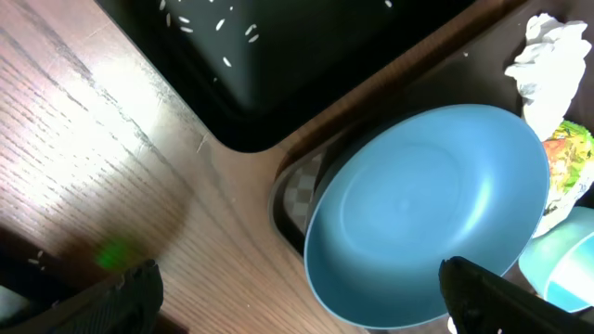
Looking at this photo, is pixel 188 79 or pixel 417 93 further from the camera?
pixel 417 93

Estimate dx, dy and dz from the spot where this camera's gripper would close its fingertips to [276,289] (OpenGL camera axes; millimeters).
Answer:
(-22, -82, -191)

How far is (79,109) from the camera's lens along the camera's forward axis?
0.19 m

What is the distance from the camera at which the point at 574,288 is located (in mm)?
308

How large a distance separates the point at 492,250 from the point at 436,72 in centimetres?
17.2

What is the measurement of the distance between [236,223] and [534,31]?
27.1cm

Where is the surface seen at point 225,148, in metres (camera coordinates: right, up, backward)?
(-0.054, 0.014, -0.218)

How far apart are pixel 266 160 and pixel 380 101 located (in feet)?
0.32

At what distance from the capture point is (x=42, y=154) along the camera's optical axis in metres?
0.19

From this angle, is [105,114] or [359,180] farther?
[359,180]

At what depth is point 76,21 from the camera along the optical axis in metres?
0.17

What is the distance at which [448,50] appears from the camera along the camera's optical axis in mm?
224

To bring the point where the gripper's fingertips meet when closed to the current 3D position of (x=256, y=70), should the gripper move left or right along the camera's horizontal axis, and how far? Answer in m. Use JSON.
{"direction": "left", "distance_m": 0.027}

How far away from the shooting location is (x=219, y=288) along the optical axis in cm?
27.0

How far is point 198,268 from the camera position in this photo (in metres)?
0.26

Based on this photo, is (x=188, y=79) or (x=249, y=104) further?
(x=249, y=104)

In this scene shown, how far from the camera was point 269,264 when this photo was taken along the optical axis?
0.27 m

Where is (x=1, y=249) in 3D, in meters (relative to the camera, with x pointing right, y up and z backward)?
(-0.212, -0.057, -0.212)

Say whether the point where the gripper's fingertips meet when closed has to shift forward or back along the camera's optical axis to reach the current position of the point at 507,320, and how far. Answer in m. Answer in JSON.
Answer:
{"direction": "back", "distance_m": 0.031}

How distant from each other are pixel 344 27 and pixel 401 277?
23.0 centimetres

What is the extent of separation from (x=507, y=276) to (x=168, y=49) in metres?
0.42

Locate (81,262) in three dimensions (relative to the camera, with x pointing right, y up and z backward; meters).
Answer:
(-0.169, -0.073, -0.231)

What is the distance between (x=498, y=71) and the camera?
23.6cm

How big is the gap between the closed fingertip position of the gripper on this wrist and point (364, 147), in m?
0.11

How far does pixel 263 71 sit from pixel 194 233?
138mm
